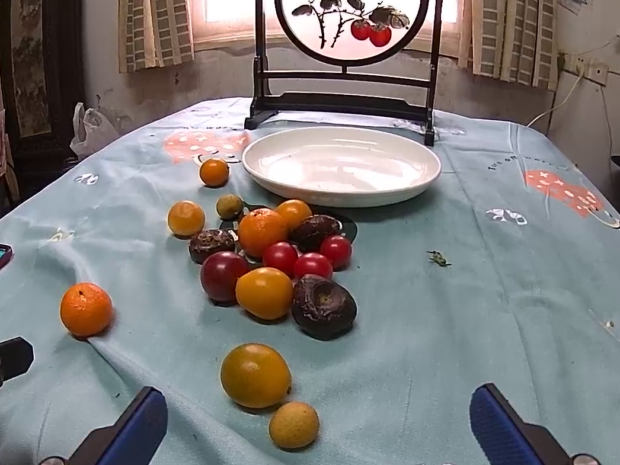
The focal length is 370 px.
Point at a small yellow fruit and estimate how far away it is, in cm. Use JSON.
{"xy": [293, 426], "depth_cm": 18.0}
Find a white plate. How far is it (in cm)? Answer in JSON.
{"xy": [336, 166], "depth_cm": 47.8}
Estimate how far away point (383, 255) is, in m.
0.332
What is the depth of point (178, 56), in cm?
111.7
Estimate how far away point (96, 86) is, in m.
1.325
